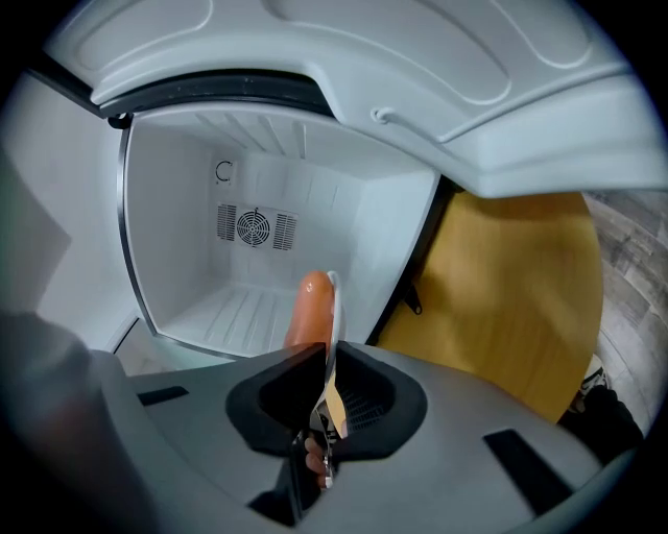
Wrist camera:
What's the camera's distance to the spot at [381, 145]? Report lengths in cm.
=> It's roughly 14.4 cm from the lens.
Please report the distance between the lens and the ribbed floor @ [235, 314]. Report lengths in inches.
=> Close to 12.4 in.
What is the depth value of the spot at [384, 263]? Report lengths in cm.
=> I'd estimate 24.3 cm.
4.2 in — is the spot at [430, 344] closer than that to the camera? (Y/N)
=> N.
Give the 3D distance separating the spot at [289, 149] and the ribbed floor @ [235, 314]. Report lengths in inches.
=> Best guess: 13.9 in.
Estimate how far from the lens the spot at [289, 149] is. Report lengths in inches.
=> Roughly 9.2 in.
